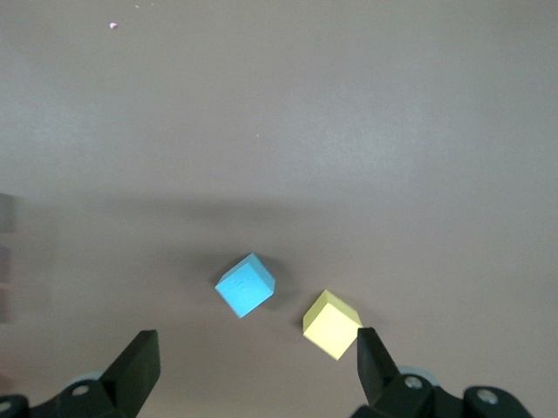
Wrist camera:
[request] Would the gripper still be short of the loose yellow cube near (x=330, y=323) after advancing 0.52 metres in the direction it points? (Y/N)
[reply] N
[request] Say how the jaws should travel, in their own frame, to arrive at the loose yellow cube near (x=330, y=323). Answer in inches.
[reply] You'd move 3 inches right, 5 inches down and 12 inches forward.
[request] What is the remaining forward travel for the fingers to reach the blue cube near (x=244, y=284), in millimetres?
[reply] 306 millimetres along the approach axis.
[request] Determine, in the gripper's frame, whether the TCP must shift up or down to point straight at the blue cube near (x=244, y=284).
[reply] To aim directly at the blue cube near (x=244, y=284), the end effector must shift, in its own frame, down.
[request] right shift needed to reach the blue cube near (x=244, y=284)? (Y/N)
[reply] N
